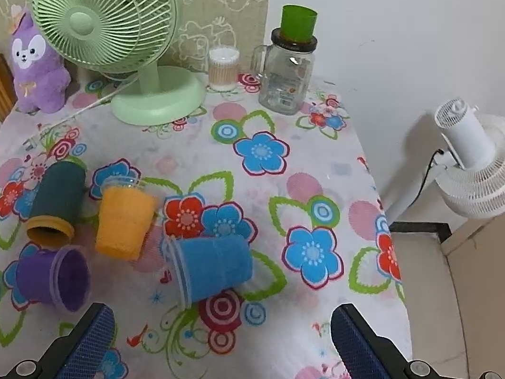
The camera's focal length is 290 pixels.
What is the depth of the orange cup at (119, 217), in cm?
33.8
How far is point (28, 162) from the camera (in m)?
0.42
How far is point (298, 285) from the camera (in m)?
0.33
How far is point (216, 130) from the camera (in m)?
0.45
